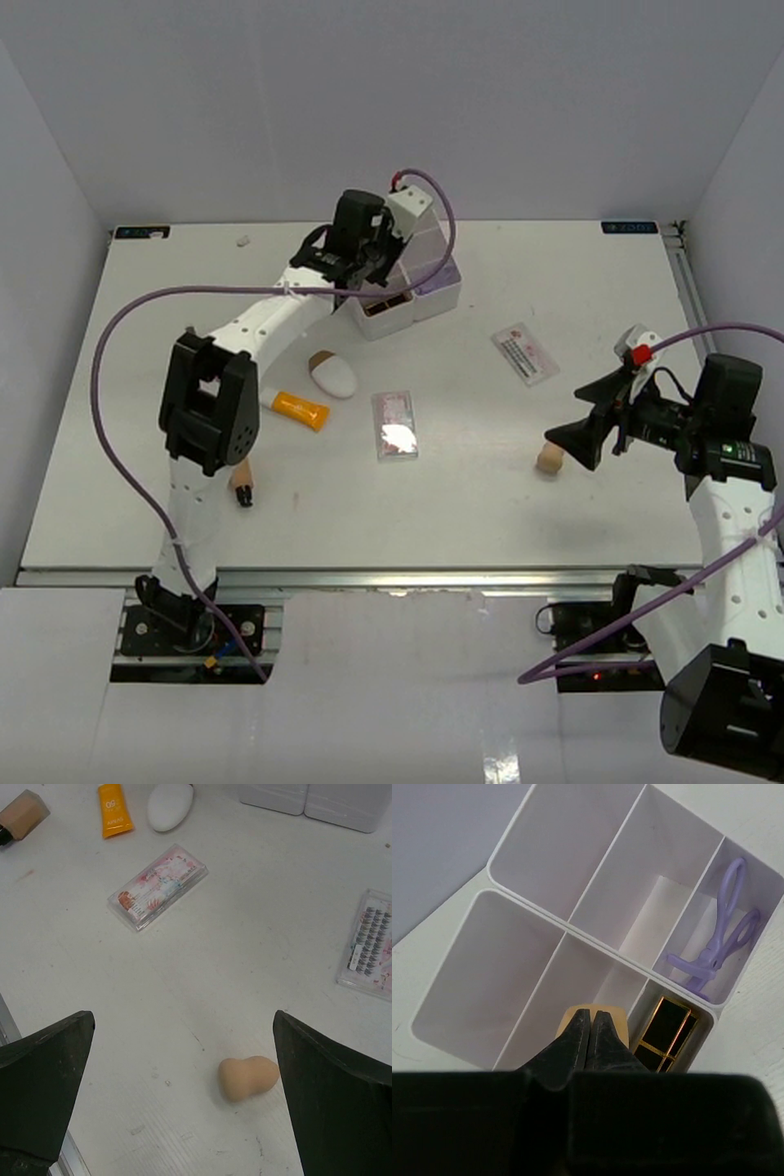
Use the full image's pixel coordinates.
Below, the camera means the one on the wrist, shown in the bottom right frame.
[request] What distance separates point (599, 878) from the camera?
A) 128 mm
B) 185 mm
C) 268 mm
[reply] B
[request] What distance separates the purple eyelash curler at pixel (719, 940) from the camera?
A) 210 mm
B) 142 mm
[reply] A
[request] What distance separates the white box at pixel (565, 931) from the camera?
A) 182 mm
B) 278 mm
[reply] A
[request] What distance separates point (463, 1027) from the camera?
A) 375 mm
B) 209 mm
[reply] B
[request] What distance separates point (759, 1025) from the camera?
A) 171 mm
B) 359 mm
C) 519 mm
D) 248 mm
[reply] D
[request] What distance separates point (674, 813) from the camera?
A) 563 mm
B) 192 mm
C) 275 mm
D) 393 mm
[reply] B
